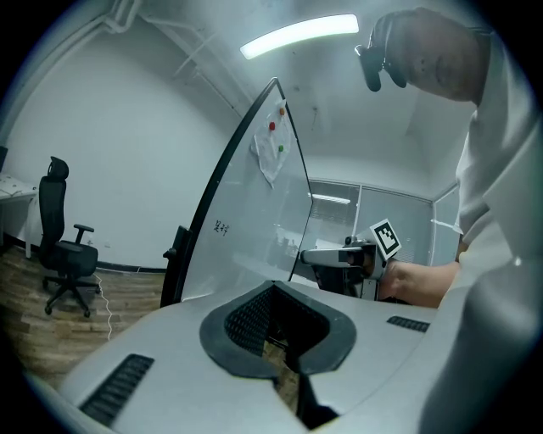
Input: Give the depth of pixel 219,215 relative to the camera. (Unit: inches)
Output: 11.6 in
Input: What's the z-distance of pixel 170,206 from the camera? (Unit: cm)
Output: 167.3 cm
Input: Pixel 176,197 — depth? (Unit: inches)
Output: 67.6 in
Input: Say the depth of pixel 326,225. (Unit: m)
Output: 1.908 m
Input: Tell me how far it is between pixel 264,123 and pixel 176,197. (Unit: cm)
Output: 200.7 cm
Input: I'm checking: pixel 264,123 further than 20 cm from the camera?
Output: Yes
